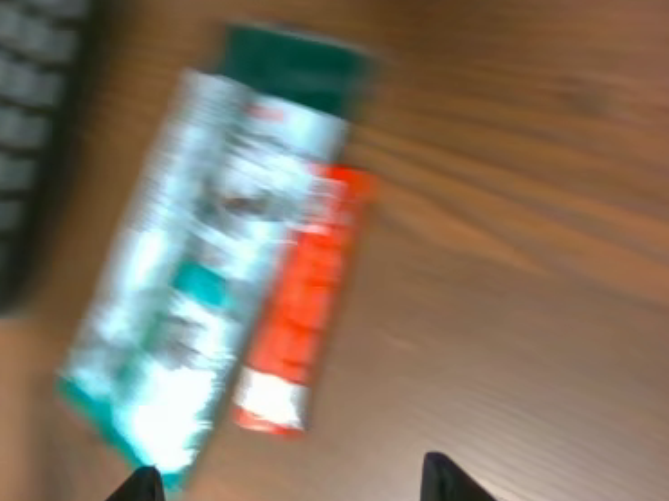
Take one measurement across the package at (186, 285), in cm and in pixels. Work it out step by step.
Real span ≈ 29.6 cm
Edge pixels: (115, 443), (301, 36)
Span in pixels = √((301 - 115)² + (443 - 36)²) = 447 px
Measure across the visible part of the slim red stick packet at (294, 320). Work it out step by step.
Real span ≈ 15.5 cm
Edge pixels: (263, 430), (339, 167)
Span in pixels = √((339 - 263)² + (430 - 167)²) = 274 px
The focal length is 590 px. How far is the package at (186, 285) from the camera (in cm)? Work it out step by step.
Depth = focal length × real span / span in pixels = 590 × 29.6 / 447 = 39.1 cm
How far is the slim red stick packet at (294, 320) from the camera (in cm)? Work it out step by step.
Depth = focal length × real span / span in pixels = 590 × 15.5 / 274 = 33.4 cm
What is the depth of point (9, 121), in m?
0.457
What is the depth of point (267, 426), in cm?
33.5
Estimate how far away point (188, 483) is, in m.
0.378
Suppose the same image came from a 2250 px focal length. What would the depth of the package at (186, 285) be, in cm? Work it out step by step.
Depth = focal length × real span / span in pixels = 2250 × 29.6 / 447 = 149.0 cm
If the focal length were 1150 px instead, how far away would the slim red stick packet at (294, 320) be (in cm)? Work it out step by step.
Depth = focal length × real span / span in pixels = 1150 × 15.5 / 274 = 65.1 cm
